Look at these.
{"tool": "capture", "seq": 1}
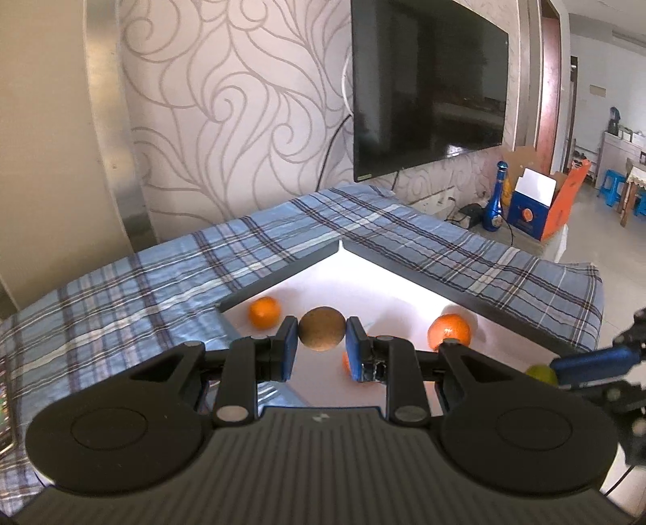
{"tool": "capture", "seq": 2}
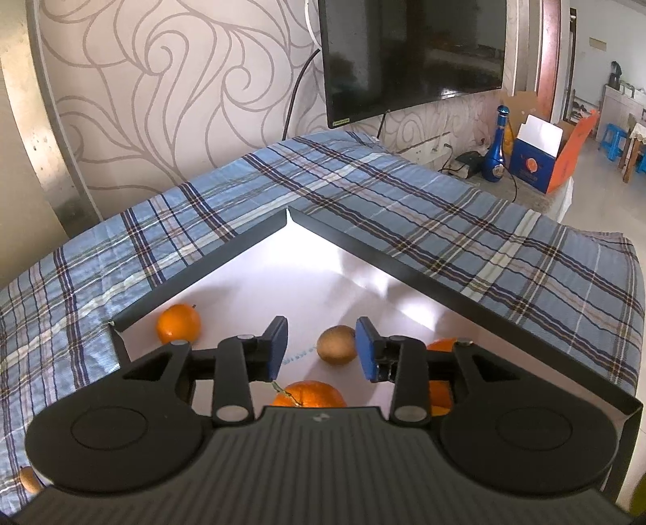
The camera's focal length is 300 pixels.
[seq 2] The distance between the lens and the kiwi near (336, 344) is 17.2 centimeters.
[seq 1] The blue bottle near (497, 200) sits 116.1 centimeters from the camera.
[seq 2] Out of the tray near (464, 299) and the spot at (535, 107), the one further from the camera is the spot at (535, 107).
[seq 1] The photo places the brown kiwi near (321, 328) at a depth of 14.5 centimeters.
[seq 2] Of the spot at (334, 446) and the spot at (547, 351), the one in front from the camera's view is the spot at (334, 446).
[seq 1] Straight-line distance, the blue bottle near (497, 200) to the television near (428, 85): 69.3 centimeters.
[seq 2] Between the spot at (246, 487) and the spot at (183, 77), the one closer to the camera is the spot at (246, 487).
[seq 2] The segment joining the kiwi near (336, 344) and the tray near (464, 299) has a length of 8.1 centimeters.
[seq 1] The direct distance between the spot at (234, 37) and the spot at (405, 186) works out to 70.6 centimeters.
